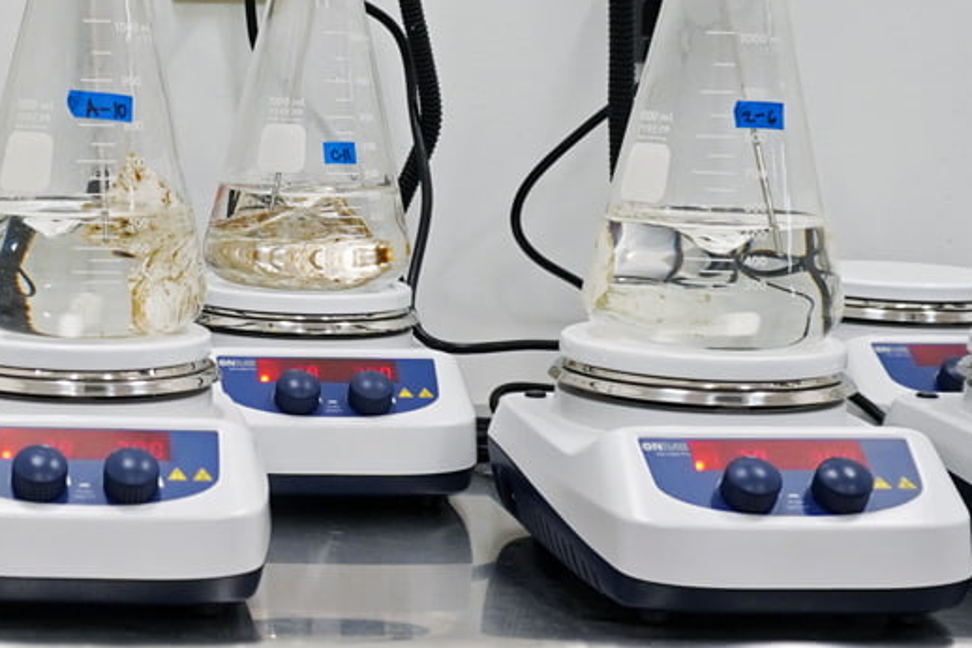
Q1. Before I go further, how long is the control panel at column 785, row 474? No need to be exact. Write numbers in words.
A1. One hundred nineteen millimetres

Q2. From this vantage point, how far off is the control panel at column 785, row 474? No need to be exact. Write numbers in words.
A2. Seven hundred ninety-seven millimetres

